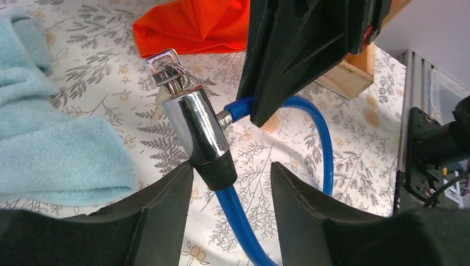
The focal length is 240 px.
Centering the tool tip on the light blue towel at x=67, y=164 calls for a sideways translation of 0.15 m to the left.
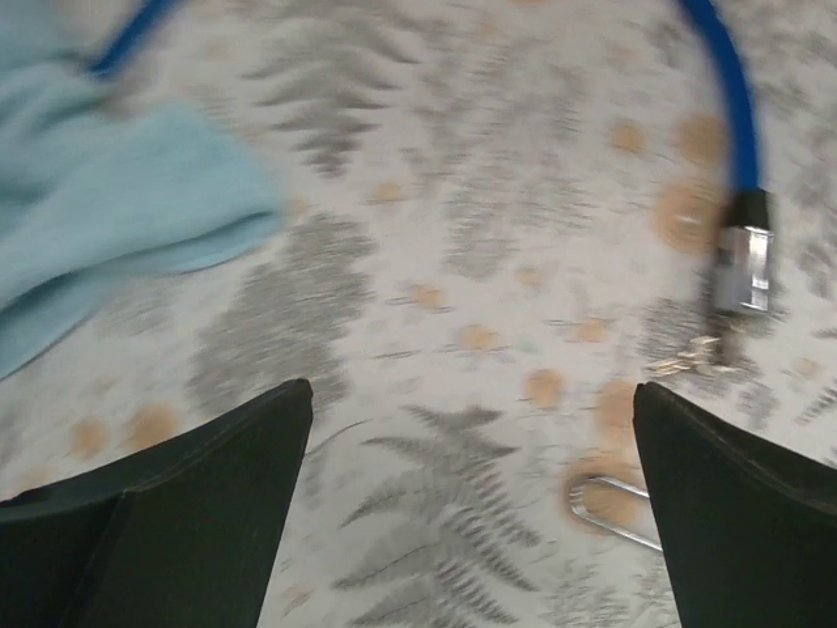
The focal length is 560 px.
Centering the tool tip on the light blue towel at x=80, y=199 calls for a sideways translation of 0.20 m to the left.
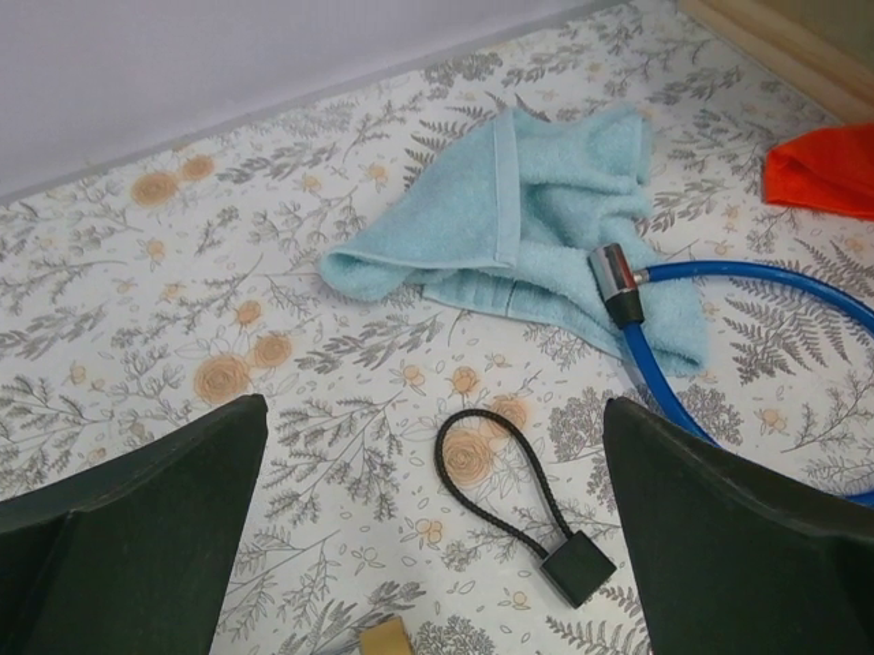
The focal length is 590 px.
Centering the tool tip on the light-blue cloth at x=527, y=197 calls for a sideways translation of 0.07 m to the right.
